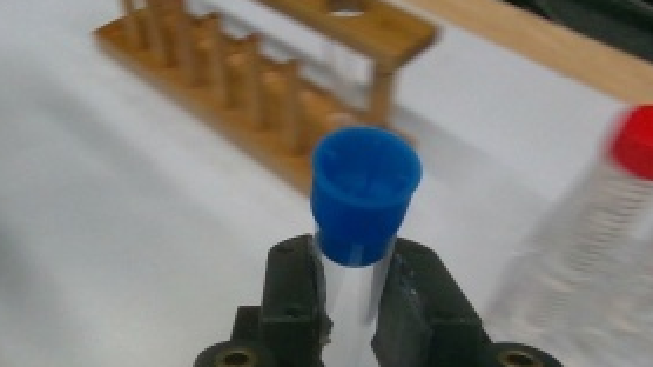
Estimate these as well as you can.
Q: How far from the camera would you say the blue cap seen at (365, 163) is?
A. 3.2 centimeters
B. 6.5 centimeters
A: B. 6.5 centimeters
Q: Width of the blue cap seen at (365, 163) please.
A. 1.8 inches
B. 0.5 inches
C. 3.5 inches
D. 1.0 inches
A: B. 0.5 inches
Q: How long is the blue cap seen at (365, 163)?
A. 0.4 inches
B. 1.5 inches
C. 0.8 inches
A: C. 0.8 inches
